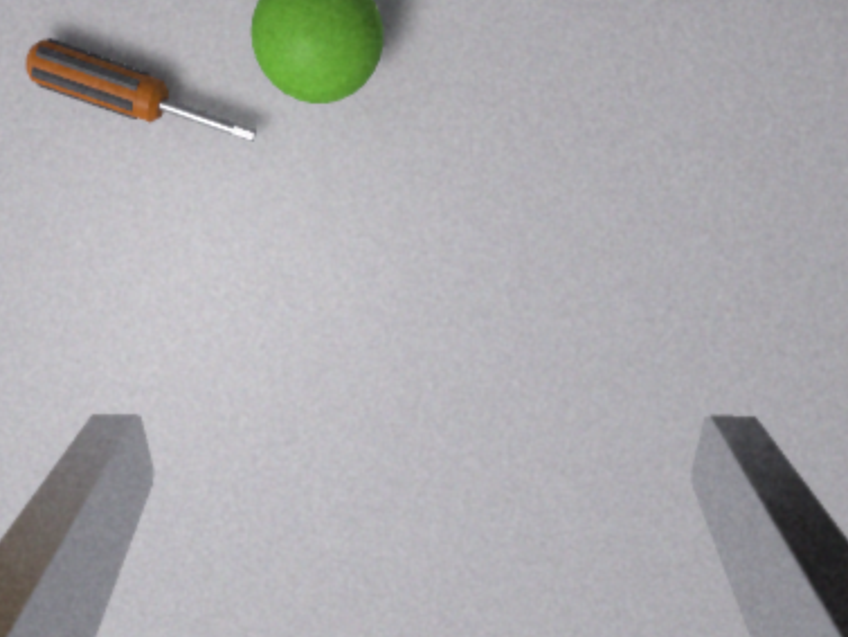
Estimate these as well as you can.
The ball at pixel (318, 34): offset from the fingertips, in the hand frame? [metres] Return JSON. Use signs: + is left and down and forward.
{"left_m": 0.040, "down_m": -0.015, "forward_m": 0.210}
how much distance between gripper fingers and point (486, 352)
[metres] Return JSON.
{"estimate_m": 0.287}
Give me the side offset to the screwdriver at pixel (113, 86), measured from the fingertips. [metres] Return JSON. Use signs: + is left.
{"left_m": 0.138}
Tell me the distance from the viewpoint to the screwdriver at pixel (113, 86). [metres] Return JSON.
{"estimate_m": 0.330}
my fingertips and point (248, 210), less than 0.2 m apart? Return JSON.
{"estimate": false}
